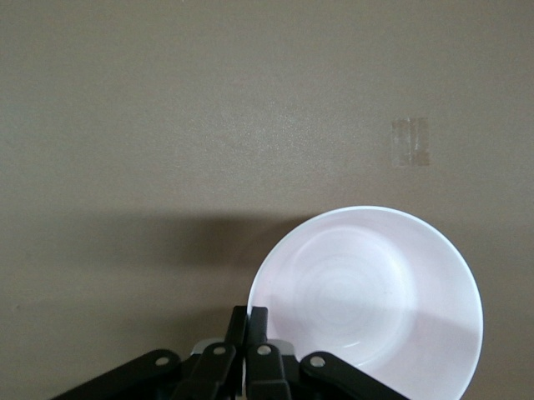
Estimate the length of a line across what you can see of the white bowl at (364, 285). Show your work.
True size ≈ 10.9 cm
Opposite edges: (268, 255), (481, 332)
Size in pixels = √((481 - 268)² + (332 - 255)²) = 226 px
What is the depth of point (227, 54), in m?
0.185
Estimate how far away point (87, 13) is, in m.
0.180
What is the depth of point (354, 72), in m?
0.189
